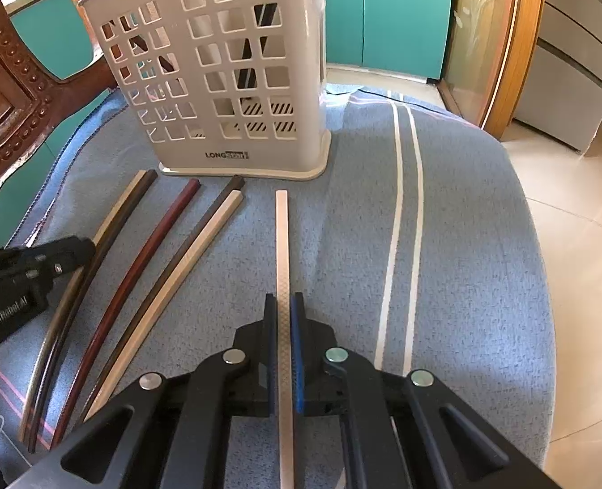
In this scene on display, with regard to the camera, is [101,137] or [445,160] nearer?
[445,160]

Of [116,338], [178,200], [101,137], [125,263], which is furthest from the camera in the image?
[101,137]

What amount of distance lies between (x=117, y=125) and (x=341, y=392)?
0.30 metres

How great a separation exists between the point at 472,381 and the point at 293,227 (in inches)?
4.92

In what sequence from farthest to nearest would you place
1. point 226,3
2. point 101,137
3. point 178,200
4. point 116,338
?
1. point 101,137
2. point 178,200
3. point 116,338
4. point 226,3

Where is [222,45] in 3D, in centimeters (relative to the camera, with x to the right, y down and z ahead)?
(-3.8, -9.9, 10.7)

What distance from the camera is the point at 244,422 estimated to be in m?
0.10

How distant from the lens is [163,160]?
19.0 cm

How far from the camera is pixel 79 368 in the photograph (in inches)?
4.24

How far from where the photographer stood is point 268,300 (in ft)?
0.39

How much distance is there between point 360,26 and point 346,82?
0.32 m

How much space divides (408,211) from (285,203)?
7.3cm

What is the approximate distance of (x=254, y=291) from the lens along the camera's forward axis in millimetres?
135

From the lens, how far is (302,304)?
11.4 centimetres

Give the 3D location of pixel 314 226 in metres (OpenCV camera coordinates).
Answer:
(0.008, -0.010, 0.155)

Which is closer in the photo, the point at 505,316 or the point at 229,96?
the point at 505,316

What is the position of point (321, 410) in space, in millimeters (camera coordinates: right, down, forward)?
(6, 47, 67)

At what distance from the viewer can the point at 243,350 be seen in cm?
8.4

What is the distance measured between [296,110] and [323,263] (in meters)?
0.08

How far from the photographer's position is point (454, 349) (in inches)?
4.21

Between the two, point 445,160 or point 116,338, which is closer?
point 116,338

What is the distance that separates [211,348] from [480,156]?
0.714 feet

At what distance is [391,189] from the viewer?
0.531ft
